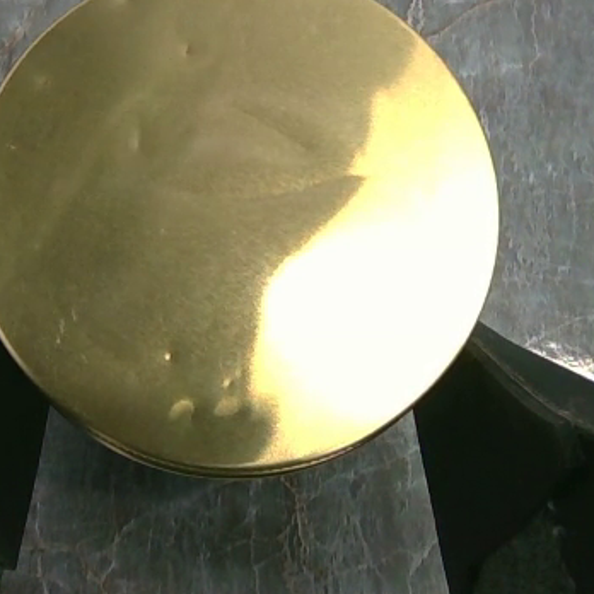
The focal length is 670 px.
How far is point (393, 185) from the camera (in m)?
0.102
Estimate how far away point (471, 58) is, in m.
0.188
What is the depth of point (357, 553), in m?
0.149
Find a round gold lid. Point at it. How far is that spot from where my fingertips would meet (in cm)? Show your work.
Where the fingertips would meet: at (233, 308), depth ≈ 14.9 cm
Round gold lid: at (232, 183), depth ≈ 10.1 cm
Ahead = object depth - fingertip depth = 10.1 - 14.9 = -4.8 cm
Right of the fingertips ≈ 0.0 cm
Down from the fingertips ≈ -2.5 cm
Distance = √(ahead² + right² + down²) = √((-4.8)² + 0.0² + (-2.5)²) = 5.4 cm
